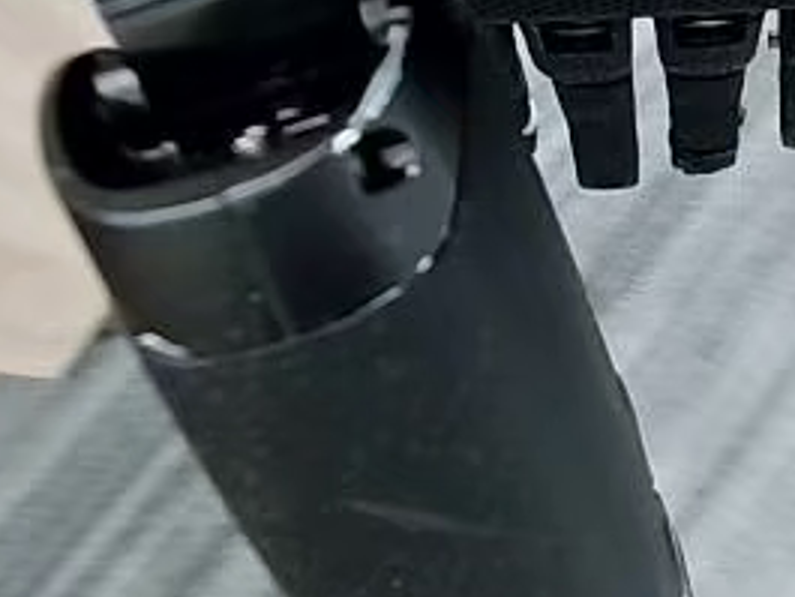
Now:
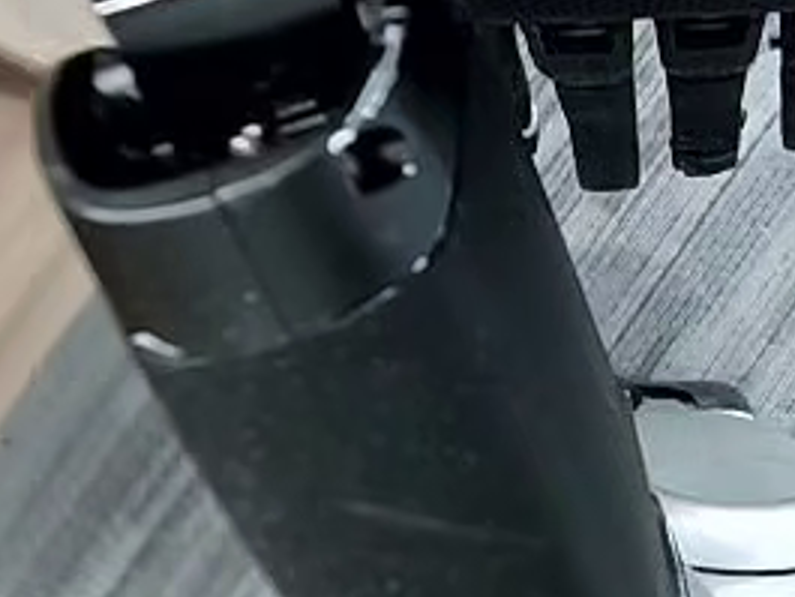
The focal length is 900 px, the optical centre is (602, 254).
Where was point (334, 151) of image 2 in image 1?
moved
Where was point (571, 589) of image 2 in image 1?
on the gripper
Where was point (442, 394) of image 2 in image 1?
on the gripper
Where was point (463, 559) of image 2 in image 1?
on the gripper
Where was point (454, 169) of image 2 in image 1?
on the gripper
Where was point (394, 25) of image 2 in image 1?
on the gripper
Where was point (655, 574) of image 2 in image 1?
on the gripper
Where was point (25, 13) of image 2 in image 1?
out of view
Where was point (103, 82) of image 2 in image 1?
on the gripper
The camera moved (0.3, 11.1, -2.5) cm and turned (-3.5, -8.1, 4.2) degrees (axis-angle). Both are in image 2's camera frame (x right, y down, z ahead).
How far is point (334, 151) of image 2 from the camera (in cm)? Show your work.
In image 1: it moved, so can't triangulate
Depth ≈ 6.9 cm
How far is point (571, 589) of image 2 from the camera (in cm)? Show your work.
In image 1: it moves with the camera, so can't triangulate
Depth ≈ 9.6 cm
